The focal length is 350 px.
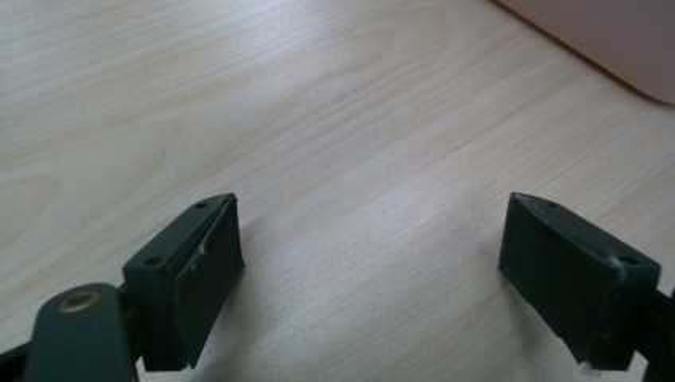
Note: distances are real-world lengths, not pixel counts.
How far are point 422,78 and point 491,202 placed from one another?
0.058 m

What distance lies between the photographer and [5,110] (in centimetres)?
12.6

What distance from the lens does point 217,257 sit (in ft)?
0.250

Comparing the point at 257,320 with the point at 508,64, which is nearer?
the point at 257,320

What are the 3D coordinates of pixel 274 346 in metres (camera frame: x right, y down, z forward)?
(-0.017, 0.042, 0.093)

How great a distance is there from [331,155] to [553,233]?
0.071 metres

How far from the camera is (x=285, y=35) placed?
14.9 cm

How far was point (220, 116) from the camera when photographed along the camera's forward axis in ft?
0.419

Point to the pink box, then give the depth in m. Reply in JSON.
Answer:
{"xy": [605, 40], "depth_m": 0.134}

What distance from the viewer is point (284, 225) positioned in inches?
4.29

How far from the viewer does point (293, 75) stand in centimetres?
13.8

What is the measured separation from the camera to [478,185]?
0.117 m

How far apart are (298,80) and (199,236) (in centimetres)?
8.6

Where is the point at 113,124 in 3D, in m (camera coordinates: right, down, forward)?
(-0.081, -0.024, 0.125)

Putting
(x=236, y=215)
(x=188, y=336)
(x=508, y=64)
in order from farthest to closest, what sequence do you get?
1. (x=508, y=64)
2. (x=236, y=215)
3. (x=188, y=336)

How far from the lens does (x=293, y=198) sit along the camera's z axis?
11.3 cm

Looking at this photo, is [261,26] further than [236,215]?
Yes

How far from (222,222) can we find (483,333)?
7.6cm
